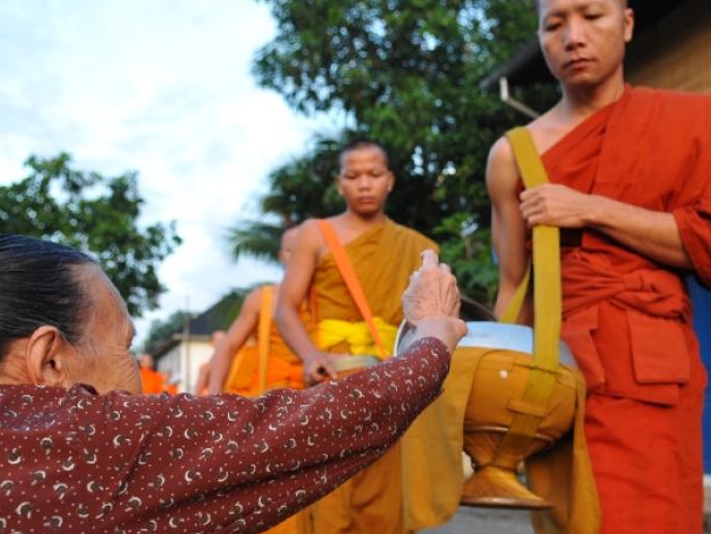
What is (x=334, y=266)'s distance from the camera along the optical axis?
4132 mm

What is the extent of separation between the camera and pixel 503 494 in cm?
215

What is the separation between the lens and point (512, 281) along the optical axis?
269cm

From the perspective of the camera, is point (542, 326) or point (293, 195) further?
point (293, 195)

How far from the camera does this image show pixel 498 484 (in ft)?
7.15

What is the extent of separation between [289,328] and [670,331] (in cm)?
196

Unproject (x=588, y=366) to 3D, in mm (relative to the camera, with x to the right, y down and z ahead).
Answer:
(578, 247, 2330)

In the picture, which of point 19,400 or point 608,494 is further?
point 608,494

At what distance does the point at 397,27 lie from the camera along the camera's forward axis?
14.5m

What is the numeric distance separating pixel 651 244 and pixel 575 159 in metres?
0.33

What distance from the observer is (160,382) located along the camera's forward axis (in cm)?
1345

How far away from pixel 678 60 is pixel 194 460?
9.70 meters

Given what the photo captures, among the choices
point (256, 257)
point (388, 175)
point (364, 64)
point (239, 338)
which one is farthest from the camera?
point (256, 257)

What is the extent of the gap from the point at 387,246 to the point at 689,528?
2166 mm

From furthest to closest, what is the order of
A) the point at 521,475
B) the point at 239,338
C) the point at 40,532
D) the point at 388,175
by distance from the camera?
1. the point at 521,475
2. the point at 239,338
3. the point at 388,175
4. the point at 40,532

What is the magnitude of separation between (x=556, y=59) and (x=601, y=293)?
0.66 meters

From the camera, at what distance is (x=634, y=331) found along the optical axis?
233 centimetres

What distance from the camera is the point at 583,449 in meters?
2.22

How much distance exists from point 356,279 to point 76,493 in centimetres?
275

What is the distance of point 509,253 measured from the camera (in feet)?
8.80

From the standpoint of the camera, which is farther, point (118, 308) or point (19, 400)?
point (118, 308)

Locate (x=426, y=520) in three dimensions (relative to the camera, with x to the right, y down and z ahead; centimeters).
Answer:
(17, 62, 228)

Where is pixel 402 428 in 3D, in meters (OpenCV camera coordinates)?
(0.08, 0.29, 1.66)
